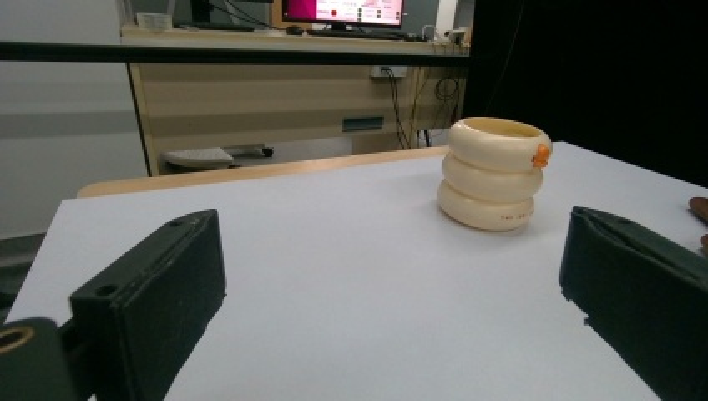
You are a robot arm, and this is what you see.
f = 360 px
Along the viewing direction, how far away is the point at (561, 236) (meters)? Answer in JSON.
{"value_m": 0.38}
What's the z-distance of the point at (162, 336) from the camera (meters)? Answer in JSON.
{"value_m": 0.07}
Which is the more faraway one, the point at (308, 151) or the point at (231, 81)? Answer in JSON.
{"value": "point at (308, 151)"}
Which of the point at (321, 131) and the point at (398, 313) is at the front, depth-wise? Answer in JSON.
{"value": "point at (398, 313)"}
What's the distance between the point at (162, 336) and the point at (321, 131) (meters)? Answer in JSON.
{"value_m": 1.61}
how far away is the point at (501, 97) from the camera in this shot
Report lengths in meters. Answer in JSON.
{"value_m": 1.51}
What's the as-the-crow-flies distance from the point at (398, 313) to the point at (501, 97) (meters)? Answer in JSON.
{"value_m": 1.47}
